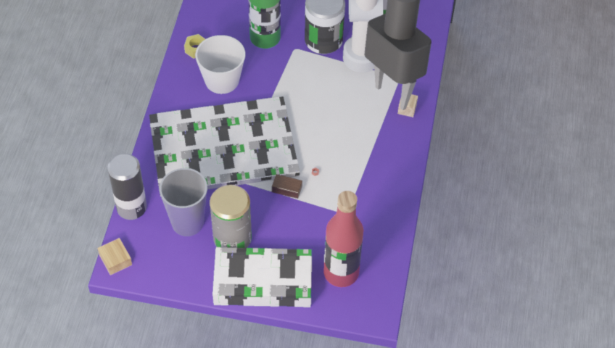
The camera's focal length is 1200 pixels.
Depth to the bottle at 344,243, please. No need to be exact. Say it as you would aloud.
one hundred ninety-one centimetres
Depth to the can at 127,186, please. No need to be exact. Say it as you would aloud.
two hundred centimetres
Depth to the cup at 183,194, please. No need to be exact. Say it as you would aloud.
two hundred seven centimetres
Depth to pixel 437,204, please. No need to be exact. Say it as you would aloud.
three hundred nineteen centimetres
